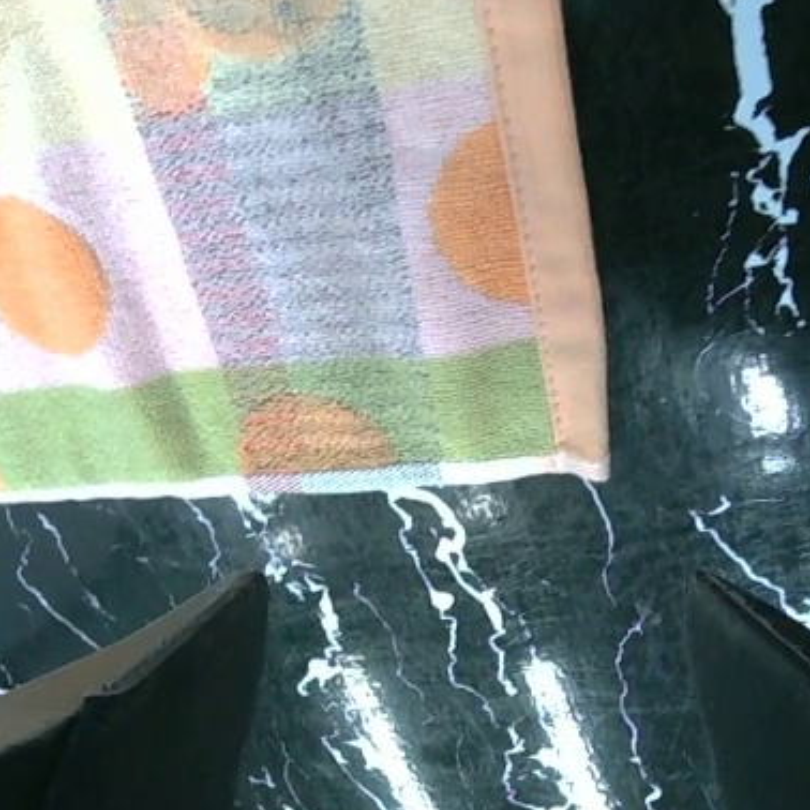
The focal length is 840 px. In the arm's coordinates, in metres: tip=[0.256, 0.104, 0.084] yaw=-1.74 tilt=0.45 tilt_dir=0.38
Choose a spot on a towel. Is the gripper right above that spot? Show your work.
Towel: pixel (146, 226)
Going straight down, the gripper lands at: (545, 425)
Offset right in the image: about -0.102 m
Offset up in the image: about 0.045 m
Image right, in the arm's axes = (cos(yaw), sin(yaw)) = (cos(-1.74), sin(-1.74)) = (-0.168, -0.986)
Image up, in the arm's axes = (-sin(yaw), cos(yaw)) = (0.986, -0.168)
Move = offset right * image right + offset up * image up = -0.102 * (-0.168, -0.986) + 0.045 * (0.986, -0.168) = (0.062, 0.093) m
New position = tip + move = (0.256, 0.104) + (0.062, 0.093) = (0.318, 0.197) m
Distance to move = sqrt(0.062^2 + 0.093^2) = 0.112 m
Lined up (within 0.02 m)? 0.112 >= 0.02, so no
